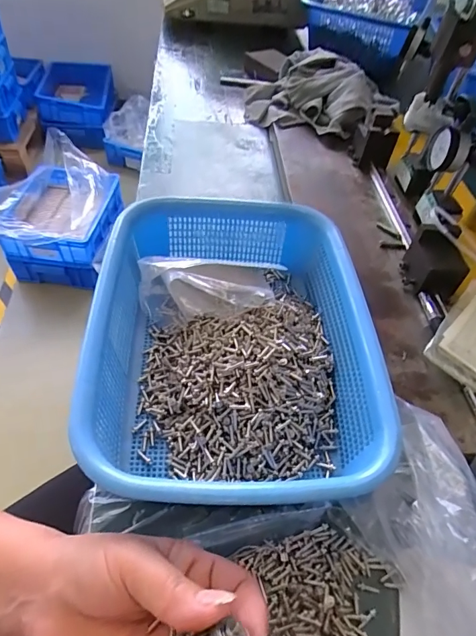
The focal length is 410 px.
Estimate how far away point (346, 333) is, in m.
0.305
